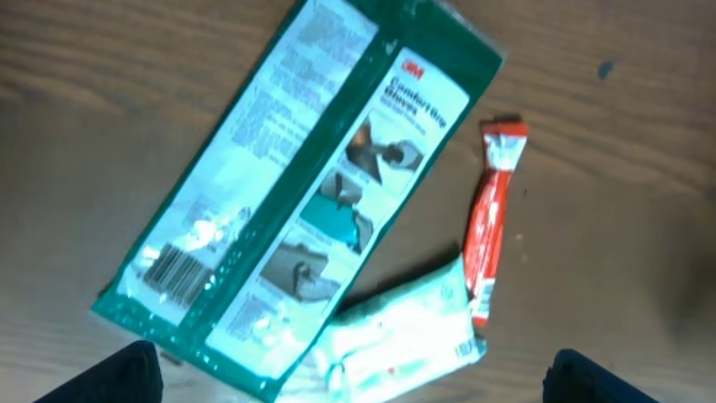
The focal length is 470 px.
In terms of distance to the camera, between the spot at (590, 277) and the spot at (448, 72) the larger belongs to the spot at (590, 277).
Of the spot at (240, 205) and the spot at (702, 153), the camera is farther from the spot at (702, 153).
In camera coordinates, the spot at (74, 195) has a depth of 12in.
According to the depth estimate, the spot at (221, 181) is 12in from the camera.
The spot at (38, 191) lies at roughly 12in from the camera.
